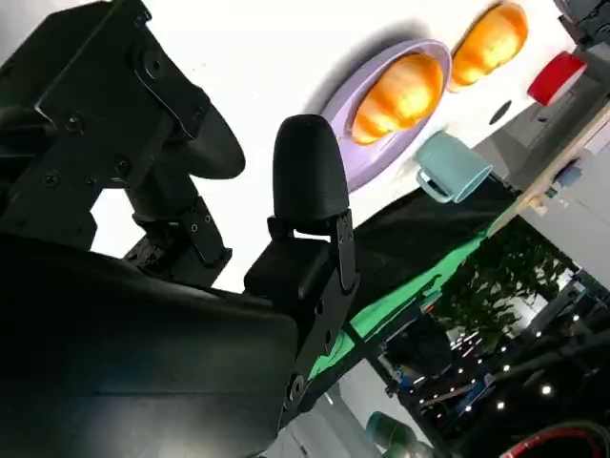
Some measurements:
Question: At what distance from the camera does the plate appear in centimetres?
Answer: Around 31.6 cm.

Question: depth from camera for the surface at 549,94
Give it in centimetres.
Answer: Around 71.0 cm.

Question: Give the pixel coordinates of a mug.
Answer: 454,166

